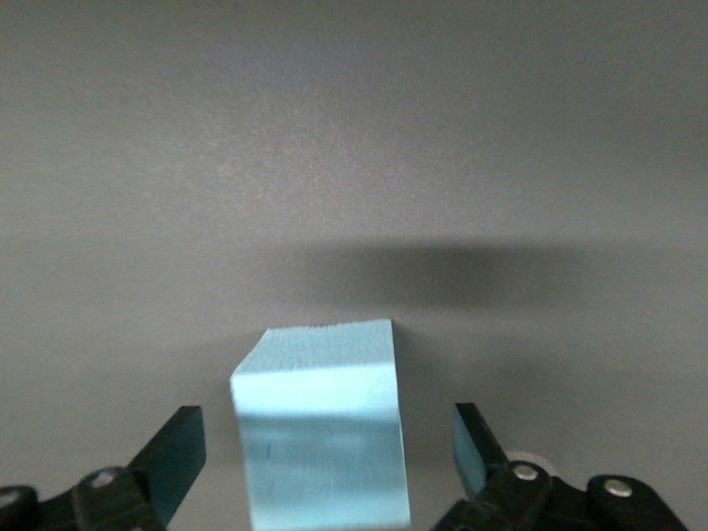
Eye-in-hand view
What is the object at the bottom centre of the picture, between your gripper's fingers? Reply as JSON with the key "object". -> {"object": "light blue block"}
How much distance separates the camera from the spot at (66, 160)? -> Roughly 199 mm.
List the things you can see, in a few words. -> Light blue block, black gripper fingers, grey surface
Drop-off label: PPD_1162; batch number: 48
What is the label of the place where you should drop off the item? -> The drop-off label is PPD_1162.
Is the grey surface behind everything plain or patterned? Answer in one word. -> Plain
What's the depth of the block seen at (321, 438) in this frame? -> Roughly 146 mm.
